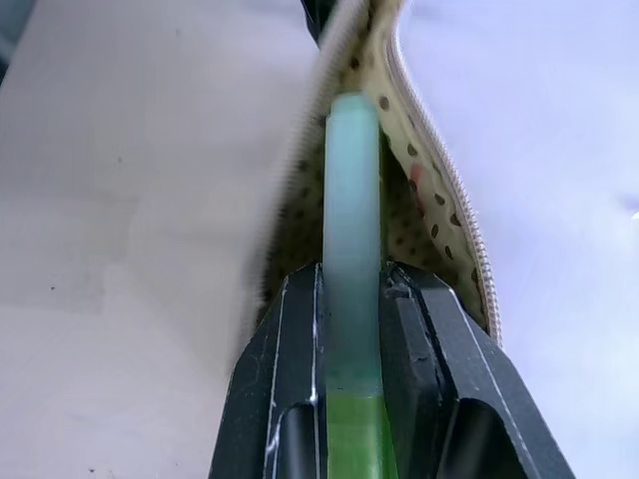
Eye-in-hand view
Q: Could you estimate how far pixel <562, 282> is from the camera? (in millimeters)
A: 212 millimeters.
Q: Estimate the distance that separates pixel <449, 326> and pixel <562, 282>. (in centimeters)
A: 18.4 centimeters.
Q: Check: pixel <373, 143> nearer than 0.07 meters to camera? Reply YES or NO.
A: NO.
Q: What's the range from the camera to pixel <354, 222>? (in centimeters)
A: 9.2 centimeters.
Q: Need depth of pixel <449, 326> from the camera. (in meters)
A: 0.066 meters.
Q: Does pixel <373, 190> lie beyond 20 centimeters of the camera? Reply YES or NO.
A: NO.
